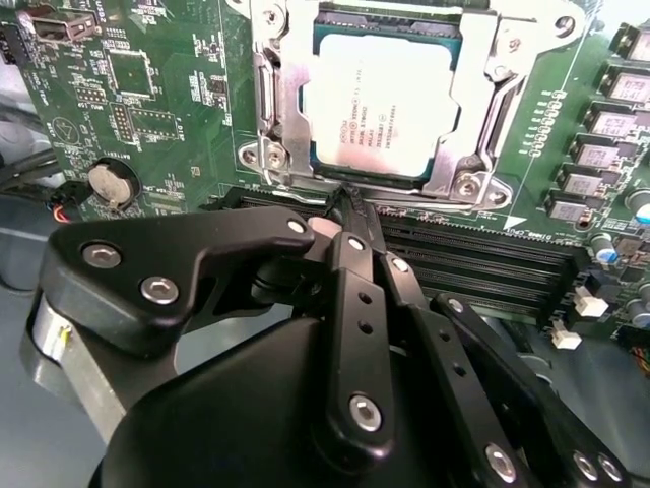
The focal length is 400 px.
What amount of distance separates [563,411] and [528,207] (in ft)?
0.248

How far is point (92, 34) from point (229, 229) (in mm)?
102

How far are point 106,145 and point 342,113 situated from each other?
10.9cm

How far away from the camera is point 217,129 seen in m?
0.155

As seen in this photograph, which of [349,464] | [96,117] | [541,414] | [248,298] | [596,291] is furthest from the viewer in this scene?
[96,117]

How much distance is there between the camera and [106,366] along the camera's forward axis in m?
0.068

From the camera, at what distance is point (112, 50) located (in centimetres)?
14.5

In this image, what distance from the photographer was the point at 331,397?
6.4 cm

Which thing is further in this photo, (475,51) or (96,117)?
(96,117)

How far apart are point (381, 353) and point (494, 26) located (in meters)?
0.093

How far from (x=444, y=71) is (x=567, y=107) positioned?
4.0cm

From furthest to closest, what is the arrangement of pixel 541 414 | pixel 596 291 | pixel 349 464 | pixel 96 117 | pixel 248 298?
pixel 96 117 → pixel 596 291 → pixel 248 298 → pixel 541 414 → pixel 349 464

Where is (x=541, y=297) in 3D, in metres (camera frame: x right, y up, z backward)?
(0.090, -0.023, -0.165)

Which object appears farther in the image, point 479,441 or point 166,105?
point 166,105

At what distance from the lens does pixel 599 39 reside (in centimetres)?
10.9

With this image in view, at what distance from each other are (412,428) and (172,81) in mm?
139

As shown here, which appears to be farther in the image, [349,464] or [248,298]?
[248,298]

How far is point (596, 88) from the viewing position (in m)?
0.117

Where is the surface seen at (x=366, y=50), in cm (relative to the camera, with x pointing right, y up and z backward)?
(1.2, 5.6, -11.8)

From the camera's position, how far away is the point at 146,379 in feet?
0.226

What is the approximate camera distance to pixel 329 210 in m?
0.154

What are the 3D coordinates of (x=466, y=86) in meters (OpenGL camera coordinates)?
(0.043, 0.046, -0.119)

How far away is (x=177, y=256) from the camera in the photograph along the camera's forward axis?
0.270ft
